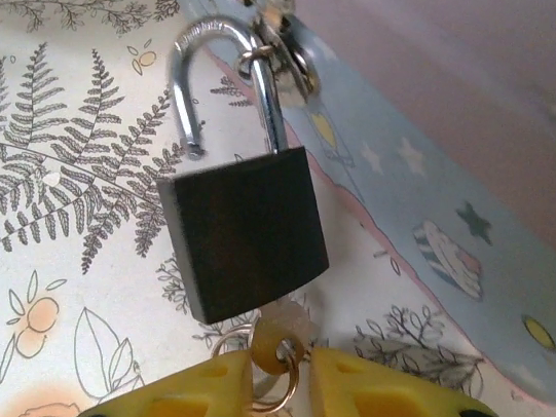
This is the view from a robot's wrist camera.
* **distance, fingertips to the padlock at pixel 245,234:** 3.8 cm.
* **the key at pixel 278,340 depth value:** 9.4 cm.
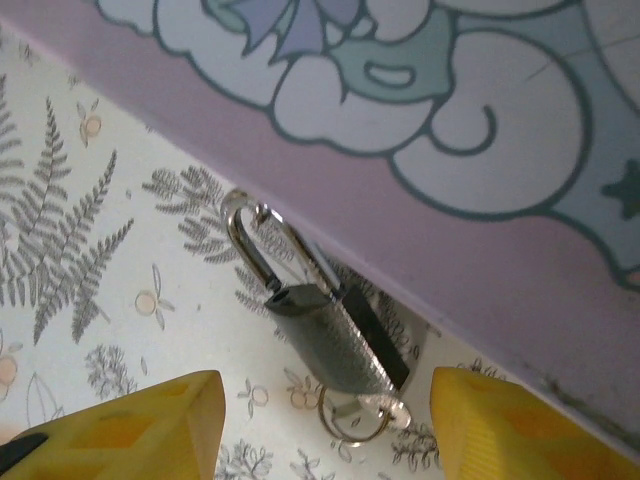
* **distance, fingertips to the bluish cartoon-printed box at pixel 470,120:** 7.0 cm.
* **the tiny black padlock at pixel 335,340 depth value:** 9.9 cm.
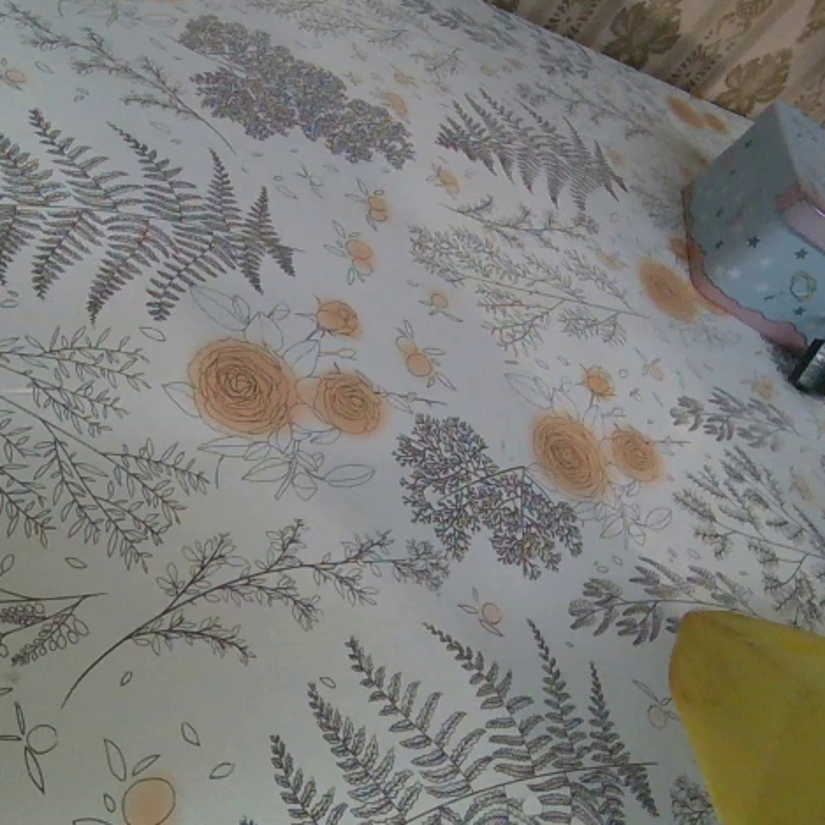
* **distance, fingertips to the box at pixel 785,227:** 40.4 cm.
